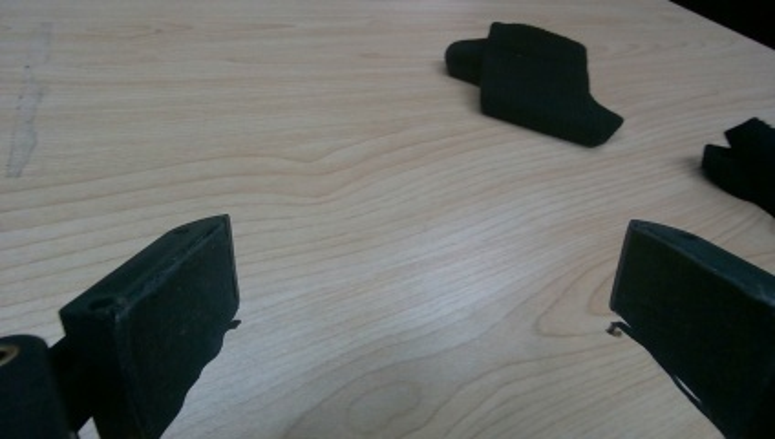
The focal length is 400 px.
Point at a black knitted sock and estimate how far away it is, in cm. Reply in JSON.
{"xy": [525, 64], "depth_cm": 26.1}
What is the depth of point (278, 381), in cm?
12.4
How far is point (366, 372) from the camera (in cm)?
13.1
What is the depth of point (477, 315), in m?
0.153
